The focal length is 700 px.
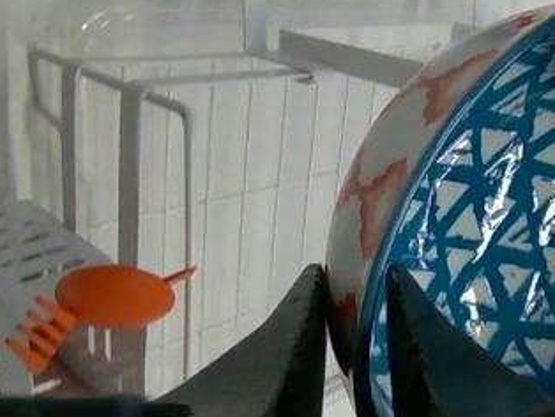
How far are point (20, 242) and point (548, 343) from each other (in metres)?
0.235

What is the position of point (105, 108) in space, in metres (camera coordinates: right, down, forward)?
(-0.092, -0.054, 0.387)

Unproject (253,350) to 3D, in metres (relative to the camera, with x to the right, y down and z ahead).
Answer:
(-0.003, 0.020, 0.098)

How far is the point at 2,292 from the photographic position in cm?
27.9

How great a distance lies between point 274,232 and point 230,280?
0.151ft

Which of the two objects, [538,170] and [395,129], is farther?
[538,170]

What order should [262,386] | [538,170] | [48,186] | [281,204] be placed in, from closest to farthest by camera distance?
[262,386] < [538,170] < [48,186] < [281,204]

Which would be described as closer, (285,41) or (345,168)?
(285,41)

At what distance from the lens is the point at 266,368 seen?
0.298ft

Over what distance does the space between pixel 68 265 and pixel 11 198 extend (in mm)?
91

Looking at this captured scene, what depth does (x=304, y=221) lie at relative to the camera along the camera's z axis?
0.520 metres

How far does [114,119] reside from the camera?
15.44 inches

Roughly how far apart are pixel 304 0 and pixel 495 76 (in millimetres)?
360

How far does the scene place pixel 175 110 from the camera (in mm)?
264

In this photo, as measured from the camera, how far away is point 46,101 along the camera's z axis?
14.32 inches

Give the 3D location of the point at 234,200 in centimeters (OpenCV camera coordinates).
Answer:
(-2.7, -0.6, 46.9)

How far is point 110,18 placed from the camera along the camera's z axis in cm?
37.1

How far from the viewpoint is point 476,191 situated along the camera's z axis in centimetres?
16.9

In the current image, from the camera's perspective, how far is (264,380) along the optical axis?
0.284ft

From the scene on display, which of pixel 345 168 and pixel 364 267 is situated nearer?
pixel 364 267

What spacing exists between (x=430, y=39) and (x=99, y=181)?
0.293 metres

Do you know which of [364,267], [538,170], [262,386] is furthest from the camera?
[538,170]

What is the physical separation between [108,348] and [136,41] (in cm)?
16.4
